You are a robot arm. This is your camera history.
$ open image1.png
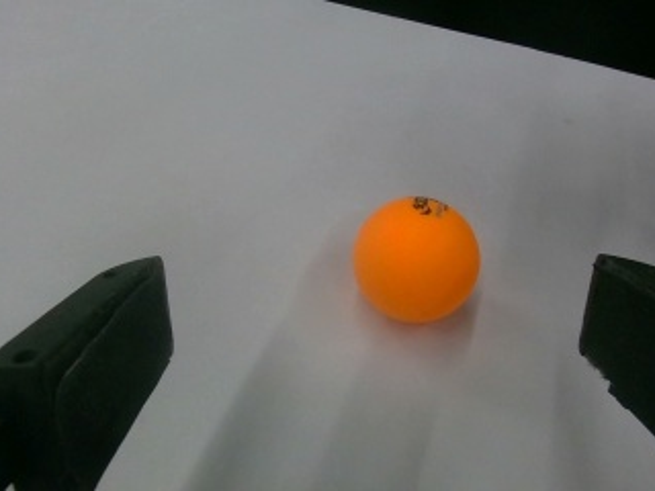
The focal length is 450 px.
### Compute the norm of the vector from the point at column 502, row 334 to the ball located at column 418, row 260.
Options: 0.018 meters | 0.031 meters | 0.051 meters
0.051 meters

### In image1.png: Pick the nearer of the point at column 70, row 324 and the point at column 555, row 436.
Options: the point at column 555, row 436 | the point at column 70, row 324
the point at column 70, row 324

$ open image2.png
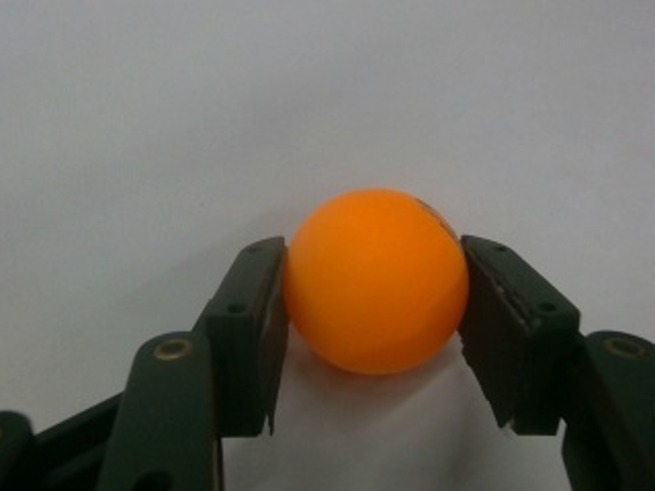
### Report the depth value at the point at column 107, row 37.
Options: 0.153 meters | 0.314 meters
0.153 meters

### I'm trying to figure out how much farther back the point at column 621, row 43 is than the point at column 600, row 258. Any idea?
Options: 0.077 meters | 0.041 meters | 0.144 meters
0.041 meters

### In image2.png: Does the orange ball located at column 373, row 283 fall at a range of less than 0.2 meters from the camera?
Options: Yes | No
Yes

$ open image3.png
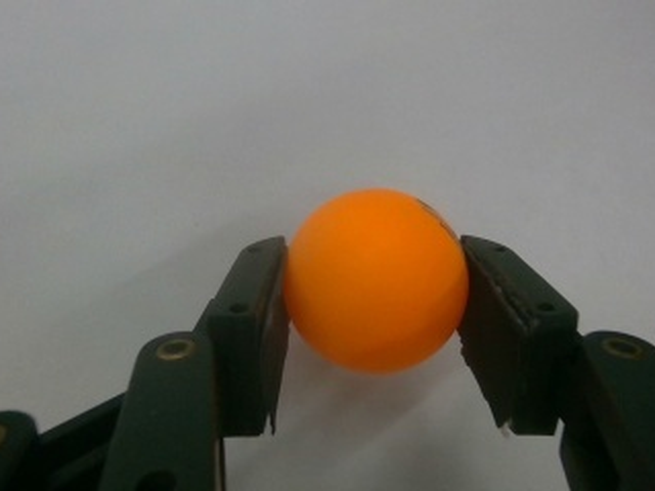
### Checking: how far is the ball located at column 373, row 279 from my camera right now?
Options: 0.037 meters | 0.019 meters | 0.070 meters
0.070 meters

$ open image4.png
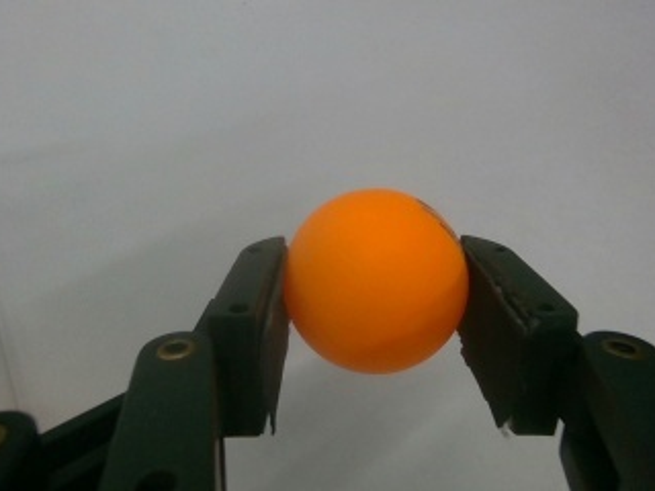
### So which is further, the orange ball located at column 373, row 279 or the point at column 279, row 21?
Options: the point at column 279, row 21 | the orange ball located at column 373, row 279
the point at column 279, row 21

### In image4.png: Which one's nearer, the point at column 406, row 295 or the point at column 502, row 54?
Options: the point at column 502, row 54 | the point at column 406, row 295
the point at column 406, row 295

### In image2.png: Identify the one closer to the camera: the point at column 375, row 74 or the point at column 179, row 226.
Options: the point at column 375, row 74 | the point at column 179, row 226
the point at column 179, row 226

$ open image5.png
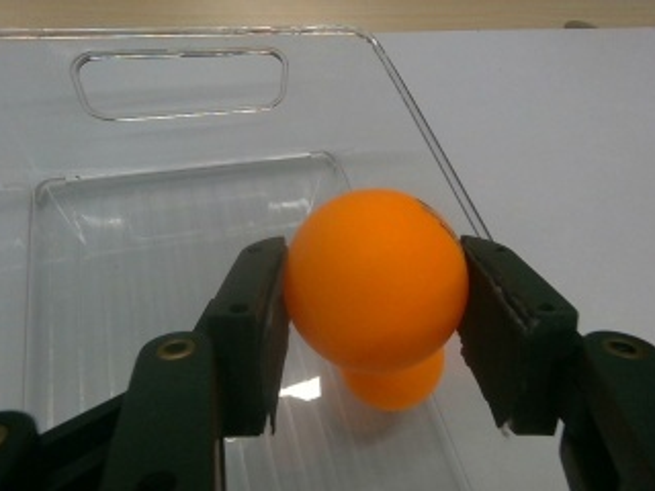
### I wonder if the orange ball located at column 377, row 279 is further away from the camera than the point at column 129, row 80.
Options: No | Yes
No

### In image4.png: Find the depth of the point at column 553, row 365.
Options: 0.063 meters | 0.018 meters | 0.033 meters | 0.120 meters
0.063 meters

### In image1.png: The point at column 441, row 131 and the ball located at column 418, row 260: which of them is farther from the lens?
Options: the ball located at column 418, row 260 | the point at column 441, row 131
the point at column 441, row 131

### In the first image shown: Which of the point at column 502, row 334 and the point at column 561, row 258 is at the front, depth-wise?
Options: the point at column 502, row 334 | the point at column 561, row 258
the point at column 502, row 334

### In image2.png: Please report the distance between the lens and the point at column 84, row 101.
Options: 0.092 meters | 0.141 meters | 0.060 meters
0.141 meters

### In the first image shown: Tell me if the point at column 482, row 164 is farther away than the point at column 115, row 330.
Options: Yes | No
Yes

